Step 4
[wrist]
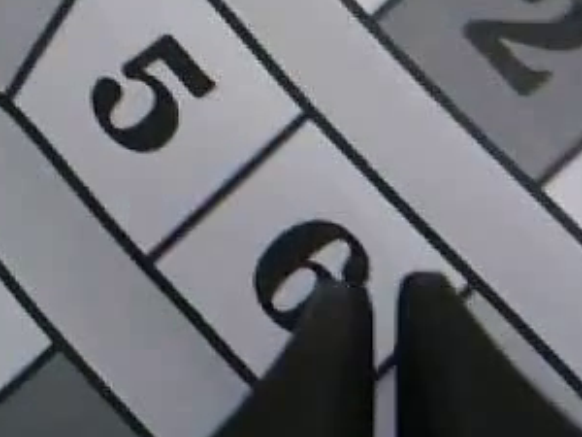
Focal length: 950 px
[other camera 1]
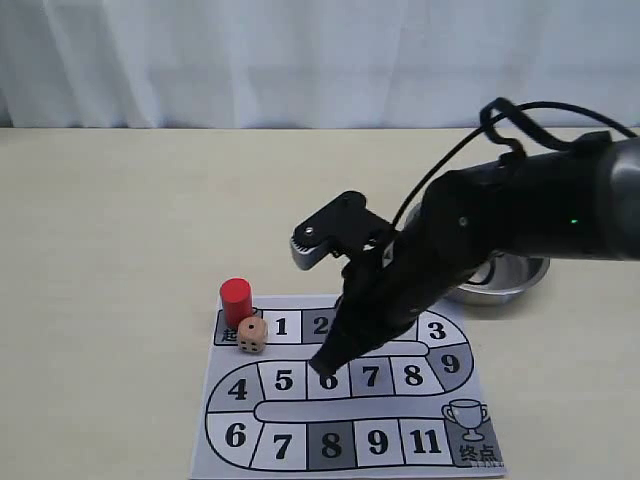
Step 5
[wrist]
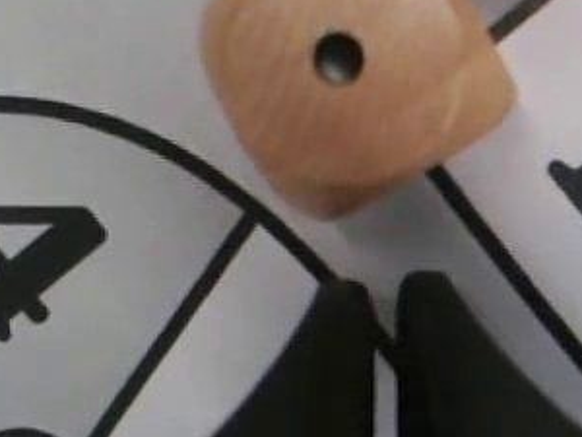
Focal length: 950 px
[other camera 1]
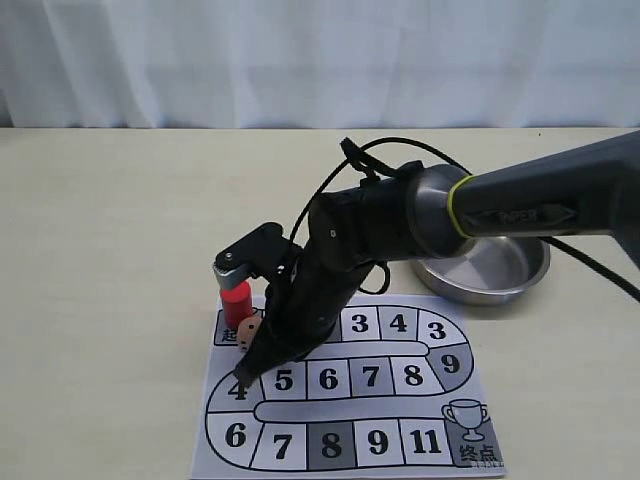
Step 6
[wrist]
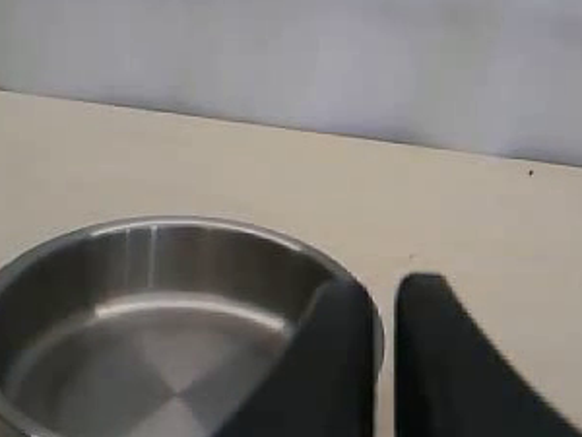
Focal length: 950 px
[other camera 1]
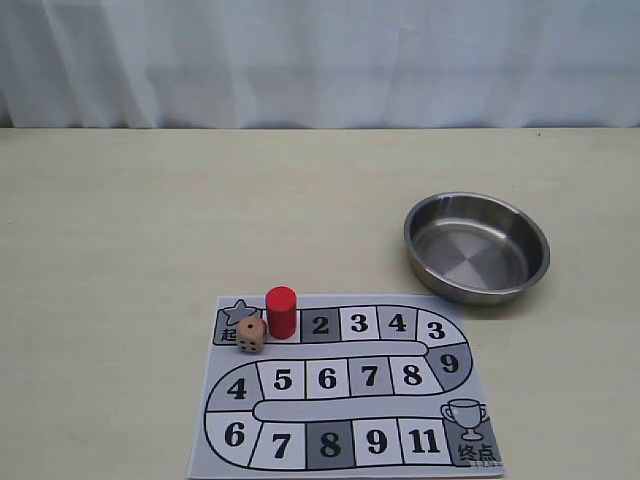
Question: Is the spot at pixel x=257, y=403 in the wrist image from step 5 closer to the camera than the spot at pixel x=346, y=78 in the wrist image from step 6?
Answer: Yep.

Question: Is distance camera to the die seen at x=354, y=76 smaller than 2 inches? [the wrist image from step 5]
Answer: Nope.

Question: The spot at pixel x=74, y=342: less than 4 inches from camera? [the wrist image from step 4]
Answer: Nope.

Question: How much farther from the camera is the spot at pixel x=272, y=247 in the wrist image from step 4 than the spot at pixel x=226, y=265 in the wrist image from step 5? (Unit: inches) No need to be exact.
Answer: 2 inches.

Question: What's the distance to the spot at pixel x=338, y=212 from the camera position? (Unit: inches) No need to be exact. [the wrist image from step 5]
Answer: 4 inches.

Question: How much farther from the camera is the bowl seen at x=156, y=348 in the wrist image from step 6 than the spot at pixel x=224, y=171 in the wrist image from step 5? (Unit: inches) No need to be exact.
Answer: 14 inches.

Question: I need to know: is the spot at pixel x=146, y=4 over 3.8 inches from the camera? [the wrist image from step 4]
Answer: Yep.

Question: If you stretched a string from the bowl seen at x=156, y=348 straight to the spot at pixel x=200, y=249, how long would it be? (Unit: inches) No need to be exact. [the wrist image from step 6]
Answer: 2 inches.

